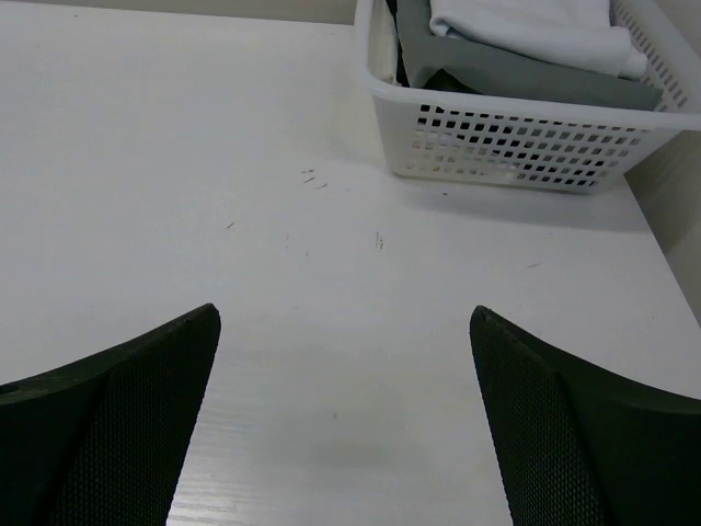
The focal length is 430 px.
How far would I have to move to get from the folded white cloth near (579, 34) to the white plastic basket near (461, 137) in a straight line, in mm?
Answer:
114
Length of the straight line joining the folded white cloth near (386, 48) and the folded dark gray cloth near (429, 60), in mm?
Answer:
71
